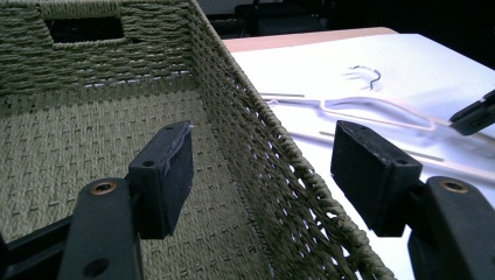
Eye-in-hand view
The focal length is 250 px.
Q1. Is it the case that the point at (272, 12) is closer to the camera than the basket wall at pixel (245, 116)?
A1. no

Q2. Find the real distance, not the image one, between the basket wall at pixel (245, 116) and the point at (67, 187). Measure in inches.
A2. approx. 7.4 inches

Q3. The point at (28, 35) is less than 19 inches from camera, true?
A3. yes

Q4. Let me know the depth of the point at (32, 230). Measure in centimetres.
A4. approx. 21.3 centimetres

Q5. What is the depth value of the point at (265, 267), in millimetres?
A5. approx. 208 millimetres

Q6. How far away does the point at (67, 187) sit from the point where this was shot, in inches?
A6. approx. 9.6 inches

